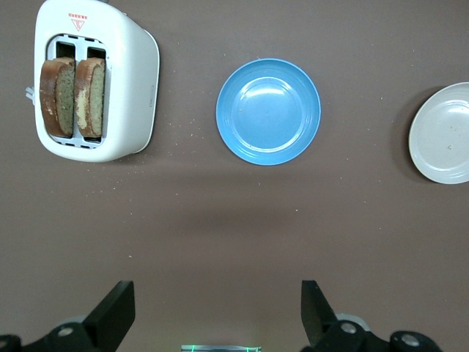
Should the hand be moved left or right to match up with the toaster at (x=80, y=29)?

For the toaster at (x=80, y=29), it's left.

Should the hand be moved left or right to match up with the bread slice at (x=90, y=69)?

For the bread slice at (x=90, y=69), it's left.

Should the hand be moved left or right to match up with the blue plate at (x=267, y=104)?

For the blue plate at (x=267, y=104), it's right.

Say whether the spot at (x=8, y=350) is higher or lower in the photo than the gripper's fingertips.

In the photo, the spot at (x=8, y=350) appears lower than the gripper's fingertips.

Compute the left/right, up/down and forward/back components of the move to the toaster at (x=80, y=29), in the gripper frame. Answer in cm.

Measured from the fingertips in the tool frame, the toaster at (x=80, y=29) lies 19.8 cm left, 24.1 cm up and 23.1 cm forward.

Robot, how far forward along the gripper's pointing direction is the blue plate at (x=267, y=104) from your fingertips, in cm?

Roughly 40.2 cm.

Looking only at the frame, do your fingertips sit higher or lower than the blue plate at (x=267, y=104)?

The fingertips are lower in the frame.

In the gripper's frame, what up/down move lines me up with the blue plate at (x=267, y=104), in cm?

For the arm to point straight at the blue plate at (x=267, y=104), its up/down shift in the gripper's own frame is 17.2 cm up.

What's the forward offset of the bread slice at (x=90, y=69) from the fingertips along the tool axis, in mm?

205 mm along the approach axis.

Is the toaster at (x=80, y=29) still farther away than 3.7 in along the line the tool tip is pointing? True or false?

true

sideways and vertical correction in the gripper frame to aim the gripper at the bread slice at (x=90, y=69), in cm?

The gripper should go 17.4 cm left and 18.3 cm up.

